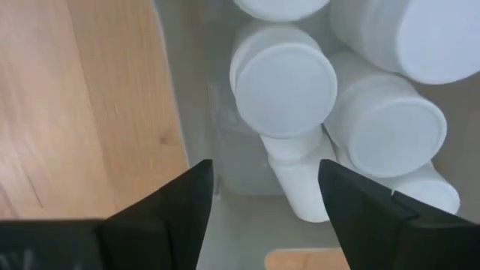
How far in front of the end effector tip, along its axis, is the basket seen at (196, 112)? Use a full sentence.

The approach-axis offset between the TCP and the basket seen at (196, 112) is 6.1 centimetres.

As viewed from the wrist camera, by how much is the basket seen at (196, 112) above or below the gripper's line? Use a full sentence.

To line the gripper up with the basket seen at (196, 112) in its own frame, it must move 1.2 centimetres up.

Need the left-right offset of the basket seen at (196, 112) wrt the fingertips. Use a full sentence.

Taken left-right from the claw, the basket seen at (196, 112) is located 3.9 centimetres to the left.

